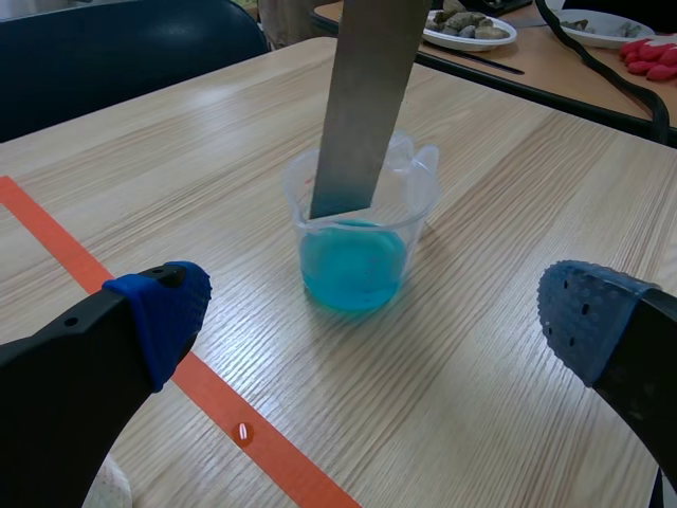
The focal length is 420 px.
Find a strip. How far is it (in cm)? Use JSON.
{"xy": [311, 489], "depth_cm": 21.0}
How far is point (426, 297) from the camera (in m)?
0.30
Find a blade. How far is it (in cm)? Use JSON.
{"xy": [379, 36], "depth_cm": 18.0}
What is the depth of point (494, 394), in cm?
25.2
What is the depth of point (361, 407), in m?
0.24
